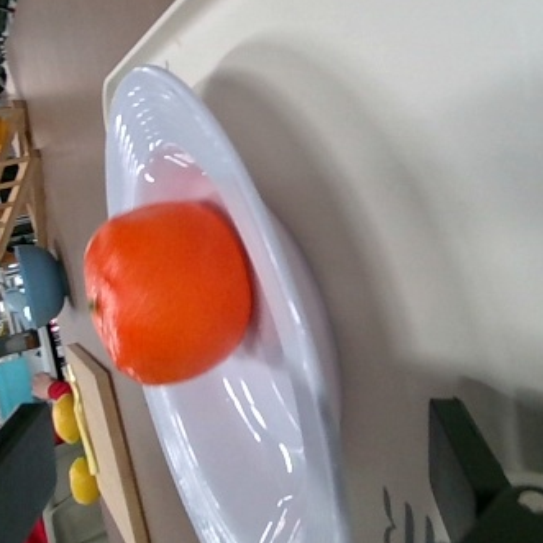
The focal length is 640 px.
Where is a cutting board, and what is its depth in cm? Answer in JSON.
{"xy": [118, 486], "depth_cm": 75.7}
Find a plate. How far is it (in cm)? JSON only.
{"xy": [250, 430], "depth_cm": 29.4}
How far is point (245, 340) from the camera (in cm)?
28.3
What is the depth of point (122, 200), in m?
0.32
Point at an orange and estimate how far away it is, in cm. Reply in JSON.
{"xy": [166, 266], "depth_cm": 24.2}
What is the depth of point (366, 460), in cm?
21.0
